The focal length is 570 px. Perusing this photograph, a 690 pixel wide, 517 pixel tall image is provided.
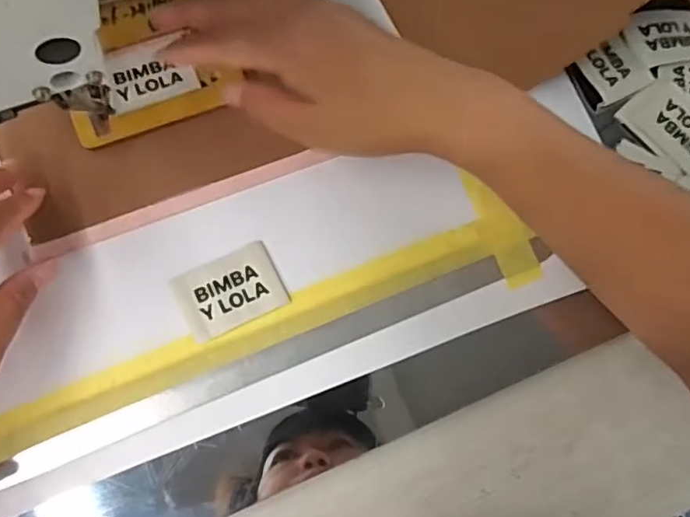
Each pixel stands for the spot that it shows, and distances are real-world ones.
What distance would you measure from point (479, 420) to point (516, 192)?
143mm

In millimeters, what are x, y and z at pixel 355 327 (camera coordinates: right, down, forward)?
(6, 41, 333)

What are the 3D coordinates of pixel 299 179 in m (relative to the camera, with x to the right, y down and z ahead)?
(-0.028, -0.049, 0.350)

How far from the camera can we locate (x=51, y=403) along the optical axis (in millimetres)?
311

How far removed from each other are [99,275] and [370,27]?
0.20 meters

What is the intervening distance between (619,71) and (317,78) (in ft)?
0.74

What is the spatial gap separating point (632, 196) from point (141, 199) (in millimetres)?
275

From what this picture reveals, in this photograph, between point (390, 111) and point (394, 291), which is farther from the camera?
point (394, 291)

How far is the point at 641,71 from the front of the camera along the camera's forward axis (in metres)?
0.38

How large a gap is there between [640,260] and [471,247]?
0.09 meters

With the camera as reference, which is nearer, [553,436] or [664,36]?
[553,436]

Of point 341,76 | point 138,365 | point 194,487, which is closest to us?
point 341,76

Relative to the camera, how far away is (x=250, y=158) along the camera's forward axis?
0.35 meters

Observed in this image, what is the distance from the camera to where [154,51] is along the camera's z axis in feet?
1.18

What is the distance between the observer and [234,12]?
295 mm

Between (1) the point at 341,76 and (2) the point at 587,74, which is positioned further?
(2) the point at 587,74

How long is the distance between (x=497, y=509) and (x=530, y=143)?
8.38 inches

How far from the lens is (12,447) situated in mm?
305

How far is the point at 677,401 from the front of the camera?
1.182 ft

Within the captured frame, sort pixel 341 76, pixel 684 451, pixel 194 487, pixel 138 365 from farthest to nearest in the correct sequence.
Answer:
pixel 194 487, pixel 684 451, pixel 138 365, pixel 341 76

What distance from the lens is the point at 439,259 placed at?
0.34 m

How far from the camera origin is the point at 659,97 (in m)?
0.38

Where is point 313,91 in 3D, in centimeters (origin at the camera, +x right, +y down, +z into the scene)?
(-1.5, -8.2, 27.9)
